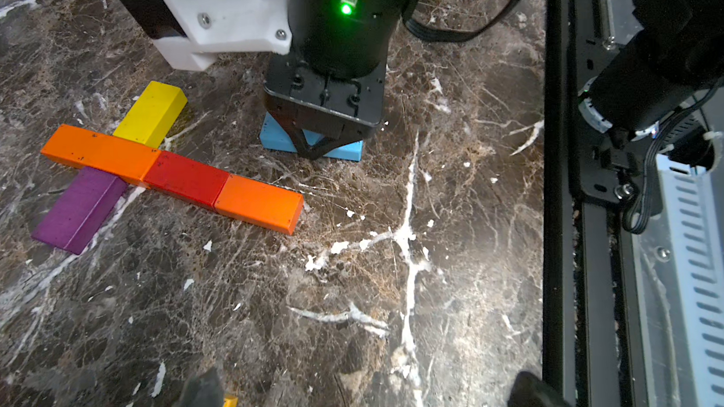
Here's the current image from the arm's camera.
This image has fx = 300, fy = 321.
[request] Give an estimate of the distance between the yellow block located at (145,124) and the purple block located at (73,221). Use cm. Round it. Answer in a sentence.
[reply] The actual distance between the yellow block located at (145,124) and the purple block located at (73,221) is close to 9 centimetres.
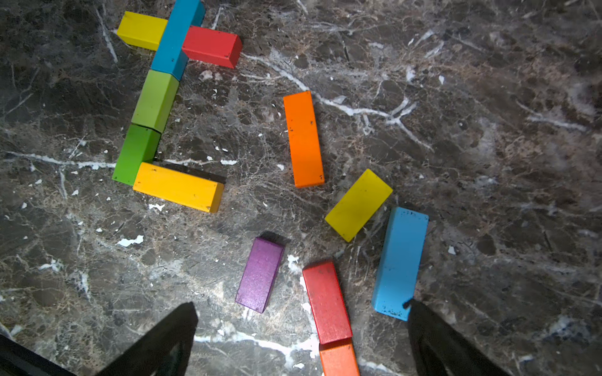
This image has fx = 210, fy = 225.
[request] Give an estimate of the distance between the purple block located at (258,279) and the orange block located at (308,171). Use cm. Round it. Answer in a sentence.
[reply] The actual distance between the purple block located at (258,279) and the orange block located at (308,171) is close to 11 centimetres.
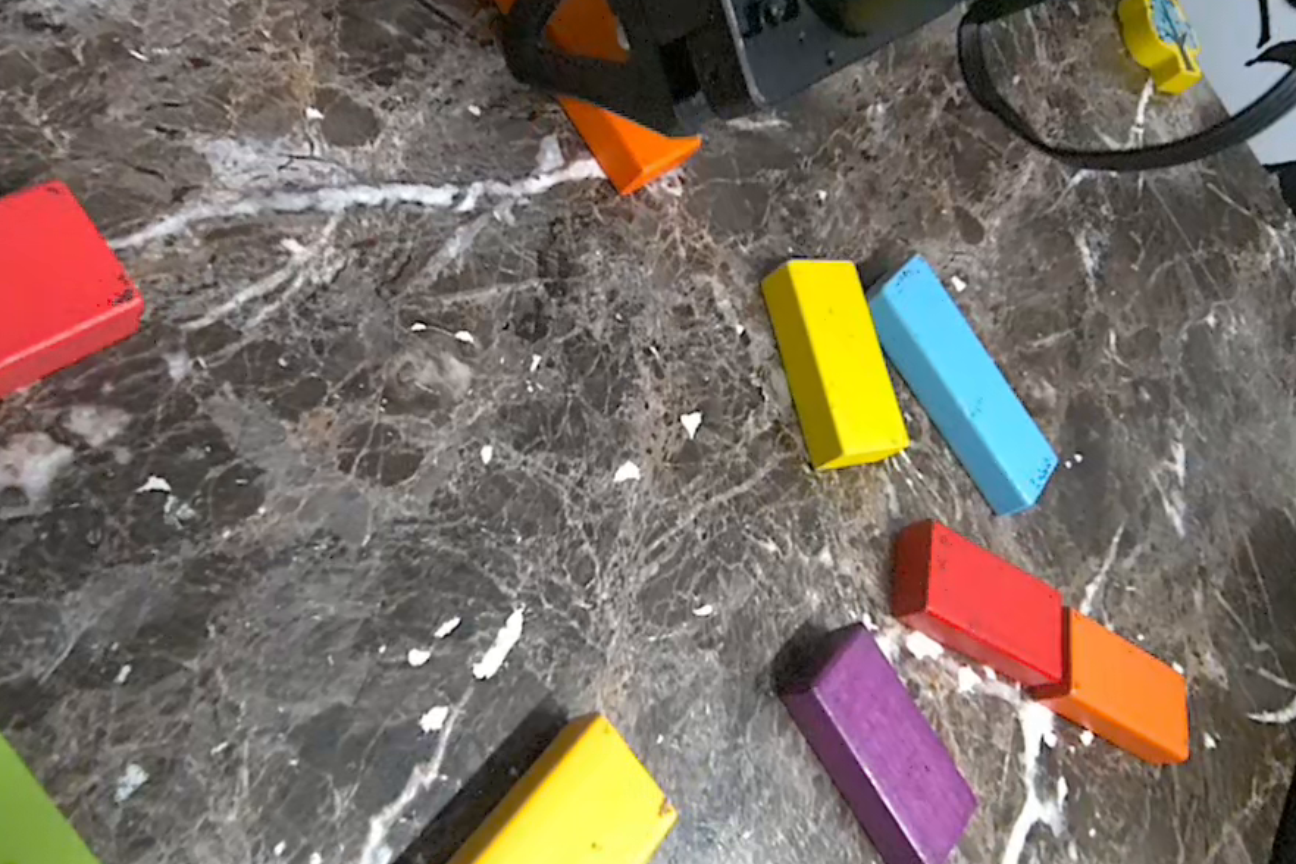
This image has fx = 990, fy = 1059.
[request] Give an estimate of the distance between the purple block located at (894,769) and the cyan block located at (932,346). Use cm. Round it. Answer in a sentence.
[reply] The actual distance between the purple block located at (894,769) and the cyan block located at (932,346) is close to 13 centimetres.
